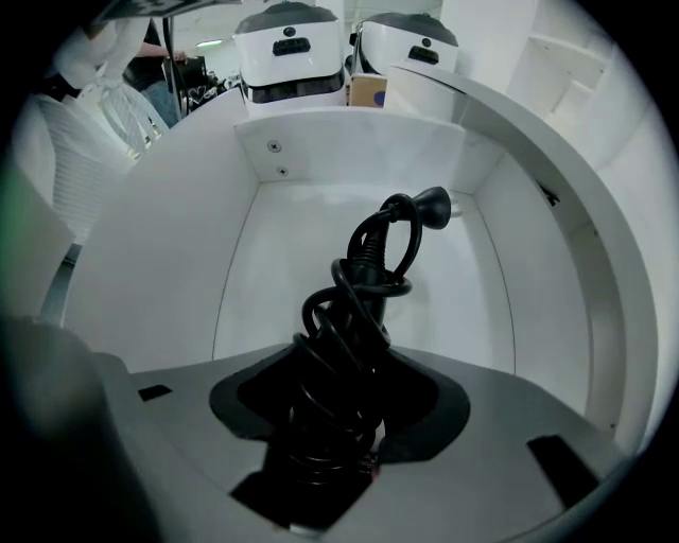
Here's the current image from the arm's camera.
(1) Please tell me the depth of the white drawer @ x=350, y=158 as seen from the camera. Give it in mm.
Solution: 155 millimeters
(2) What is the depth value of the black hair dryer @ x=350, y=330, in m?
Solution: 0.076 meters
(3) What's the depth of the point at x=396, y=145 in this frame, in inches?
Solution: 5.4 inches
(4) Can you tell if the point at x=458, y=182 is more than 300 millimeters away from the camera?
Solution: No
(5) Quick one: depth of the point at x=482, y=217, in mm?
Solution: 160 millimeters
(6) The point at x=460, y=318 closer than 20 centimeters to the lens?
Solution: Yes
